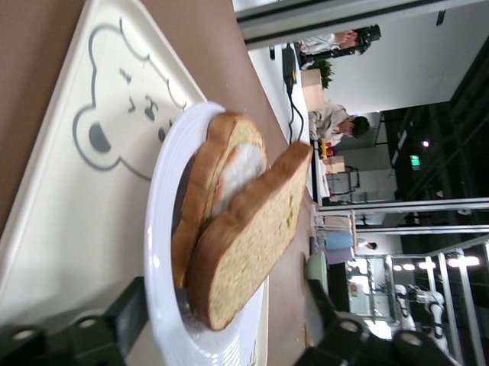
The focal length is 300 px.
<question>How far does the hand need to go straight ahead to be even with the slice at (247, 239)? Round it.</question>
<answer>around 4 cm</answer>
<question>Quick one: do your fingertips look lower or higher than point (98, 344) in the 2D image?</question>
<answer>higher</answer>
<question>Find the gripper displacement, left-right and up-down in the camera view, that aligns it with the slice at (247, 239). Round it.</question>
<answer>right 1 cm, up 2 cm</answer>
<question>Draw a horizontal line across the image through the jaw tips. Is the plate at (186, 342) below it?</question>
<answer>yes</answer>
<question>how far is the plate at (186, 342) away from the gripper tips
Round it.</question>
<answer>around 3 cm</answer>
